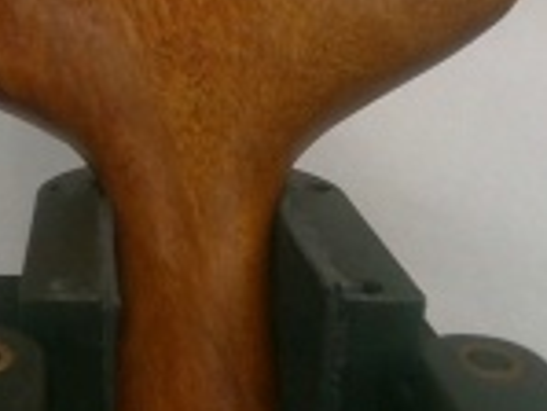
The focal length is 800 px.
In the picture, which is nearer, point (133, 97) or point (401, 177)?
point (133, 97)

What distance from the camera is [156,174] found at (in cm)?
8.4

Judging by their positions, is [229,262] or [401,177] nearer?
[229,262]

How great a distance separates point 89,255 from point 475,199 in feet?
0.537

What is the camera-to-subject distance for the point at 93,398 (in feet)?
0.231

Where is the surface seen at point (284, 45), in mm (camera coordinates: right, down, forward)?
(1, -17, 86)

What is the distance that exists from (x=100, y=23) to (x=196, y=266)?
2.8 centimetres

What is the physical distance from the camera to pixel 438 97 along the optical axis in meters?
0.239

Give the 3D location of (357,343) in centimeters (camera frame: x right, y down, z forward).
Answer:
(0.7, 1.2, 7.4)

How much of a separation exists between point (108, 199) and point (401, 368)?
1.35 inches

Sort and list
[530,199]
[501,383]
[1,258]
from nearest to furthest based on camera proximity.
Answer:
[501,383]
[1,258]
[530,199]

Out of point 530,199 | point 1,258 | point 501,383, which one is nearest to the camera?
point 501,383

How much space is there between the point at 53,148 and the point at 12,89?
0.139m

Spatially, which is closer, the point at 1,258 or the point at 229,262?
the point at 229,262

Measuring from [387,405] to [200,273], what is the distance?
22mm

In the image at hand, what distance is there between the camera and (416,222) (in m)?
0.219

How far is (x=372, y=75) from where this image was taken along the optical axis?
92 mm

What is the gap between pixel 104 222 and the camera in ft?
0.269

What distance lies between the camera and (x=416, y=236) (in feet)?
0.712

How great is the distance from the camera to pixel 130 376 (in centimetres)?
8.2

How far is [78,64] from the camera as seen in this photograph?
8.4 cm

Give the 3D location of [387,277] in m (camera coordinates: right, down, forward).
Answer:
(0.010, 0.007, 0.078)

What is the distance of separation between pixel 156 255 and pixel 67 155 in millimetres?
146
